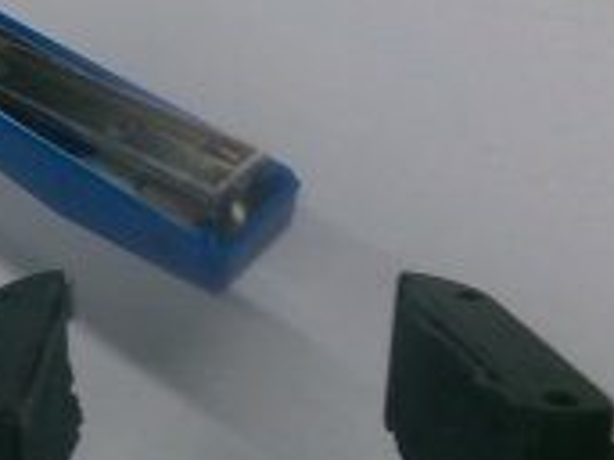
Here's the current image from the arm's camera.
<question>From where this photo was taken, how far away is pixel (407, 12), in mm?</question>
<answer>241 mm.</answer>
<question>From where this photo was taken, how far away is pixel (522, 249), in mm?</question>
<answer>185 mm.</answer>
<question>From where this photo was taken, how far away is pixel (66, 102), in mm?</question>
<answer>142 mm.</answer>
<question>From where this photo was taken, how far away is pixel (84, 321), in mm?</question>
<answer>152 mm.</answer>
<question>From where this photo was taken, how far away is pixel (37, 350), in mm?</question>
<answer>76 mm.</answer>
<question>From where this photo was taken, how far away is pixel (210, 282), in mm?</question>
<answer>130 mm.</answer>
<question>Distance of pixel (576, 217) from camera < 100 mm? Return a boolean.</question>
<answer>False</answer>
